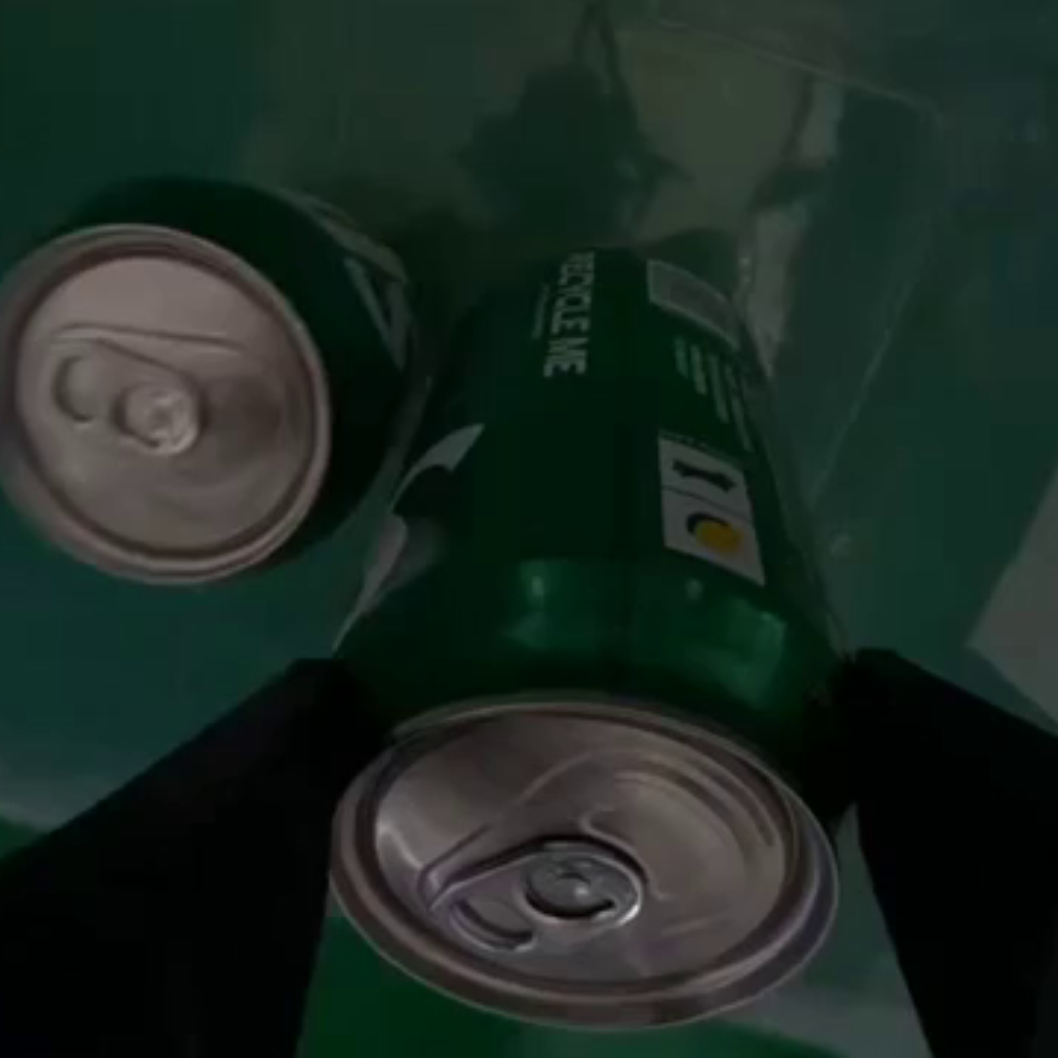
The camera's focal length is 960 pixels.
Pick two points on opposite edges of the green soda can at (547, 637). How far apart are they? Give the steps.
Physical size ≈ 5.3 cm
Edge pixels: (345, 632), (836, 645)
Size in pixels = sqrt((836 - 345)^2 + (645 - 632)^2) = 491 px
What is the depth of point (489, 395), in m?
0.13
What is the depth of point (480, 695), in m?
0.09
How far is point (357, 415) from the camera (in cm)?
15.0
